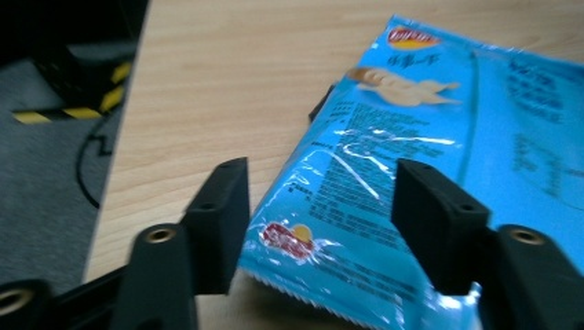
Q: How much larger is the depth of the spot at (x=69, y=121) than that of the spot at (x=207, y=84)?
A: 784 mm
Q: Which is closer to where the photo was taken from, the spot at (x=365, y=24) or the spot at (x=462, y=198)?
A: the spot at (x=462, y=198)
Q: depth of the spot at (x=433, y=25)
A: 278 mm
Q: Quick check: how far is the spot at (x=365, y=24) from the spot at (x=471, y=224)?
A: 254 mm
